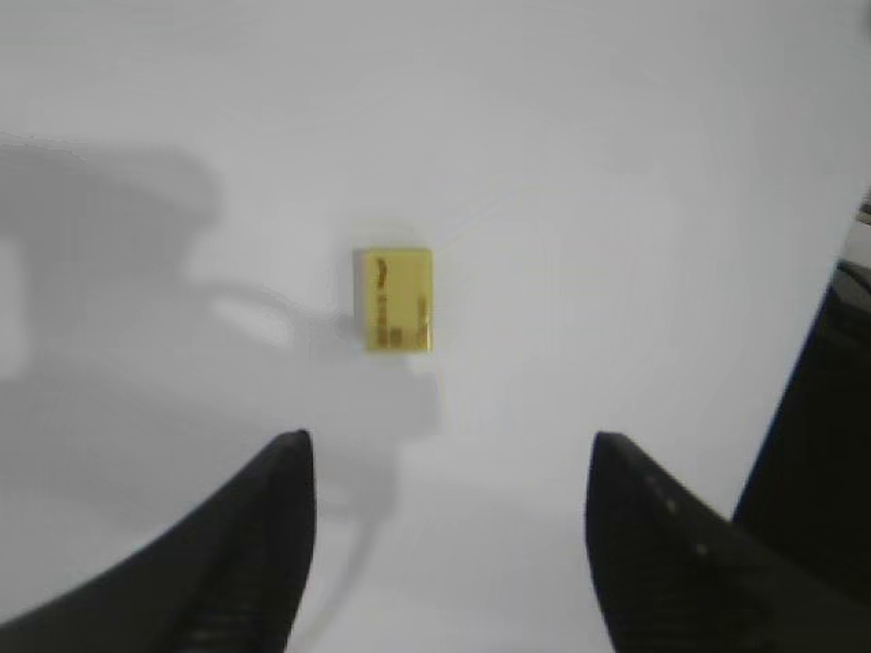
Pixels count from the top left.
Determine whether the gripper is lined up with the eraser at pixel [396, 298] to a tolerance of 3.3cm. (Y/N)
Y
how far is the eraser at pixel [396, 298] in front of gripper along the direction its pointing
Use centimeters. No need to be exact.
around 9cm
